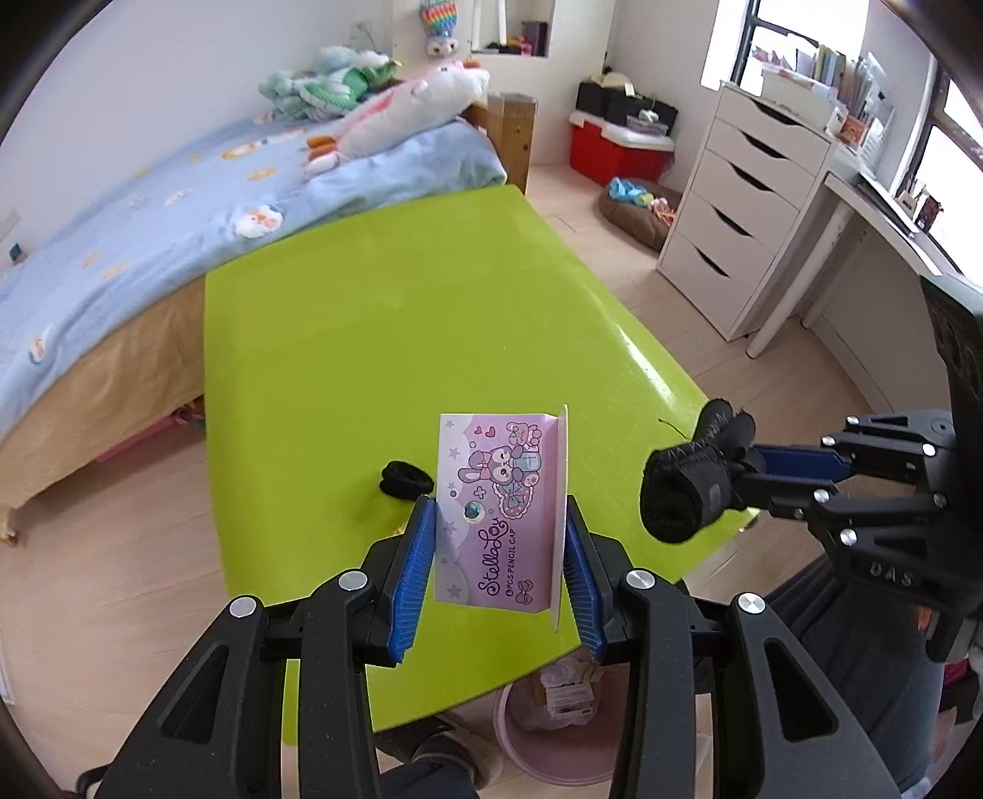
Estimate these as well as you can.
Using clock directions with 12 straight ahead, is the wrap near (x=682, y=486) nearer 9 o'clock or 3 o'clock for someone in front of the camera facing it?
Answer:
9 o'clock
In a per-half count of items, which half's total, right or left, does the wrap near (x=682, y=486) add to?
Answer:
Right
